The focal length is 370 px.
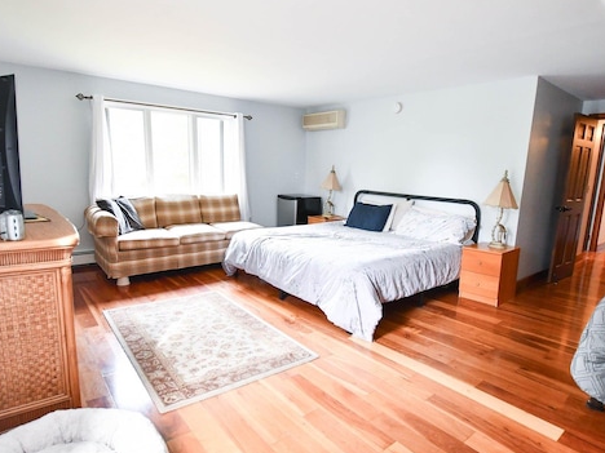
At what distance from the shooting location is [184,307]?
3397 millimetres

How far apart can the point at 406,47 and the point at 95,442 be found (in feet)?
10.3

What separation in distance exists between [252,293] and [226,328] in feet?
2.86

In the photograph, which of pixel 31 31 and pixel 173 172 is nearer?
pixel 31 31

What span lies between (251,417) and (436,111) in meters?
3.89

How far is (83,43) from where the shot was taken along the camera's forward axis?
3.12 metres

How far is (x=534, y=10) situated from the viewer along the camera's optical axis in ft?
7.09

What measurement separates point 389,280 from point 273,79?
8.43 ft

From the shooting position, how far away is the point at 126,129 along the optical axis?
468 cm

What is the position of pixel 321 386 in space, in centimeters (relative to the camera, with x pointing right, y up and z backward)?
(11, -96, -219)

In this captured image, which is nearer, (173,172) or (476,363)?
(476,363)

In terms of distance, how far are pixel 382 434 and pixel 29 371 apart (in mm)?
1676

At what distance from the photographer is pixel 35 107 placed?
411cm

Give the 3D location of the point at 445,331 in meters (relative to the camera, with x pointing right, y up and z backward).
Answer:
(1.16, -0.85, -2.97)

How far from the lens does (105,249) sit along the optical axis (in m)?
3.98

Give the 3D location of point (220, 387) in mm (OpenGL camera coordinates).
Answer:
(-483, -957, -2174)

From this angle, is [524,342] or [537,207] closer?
[524,342]

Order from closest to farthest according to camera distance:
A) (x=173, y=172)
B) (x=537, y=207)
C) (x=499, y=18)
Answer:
(x=499, y=18), (x=537, y=207), (x=173, y=172)

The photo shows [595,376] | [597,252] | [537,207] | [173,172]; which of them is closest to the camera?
[595,376]

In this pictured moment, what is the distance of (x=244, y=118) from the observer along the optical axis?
18.2 ft

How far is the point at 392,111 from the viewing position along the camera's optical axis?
4.87 metres

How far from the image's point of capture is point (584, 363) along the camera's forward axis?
1.94 meters

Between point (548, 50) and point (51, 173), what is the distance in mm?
4959
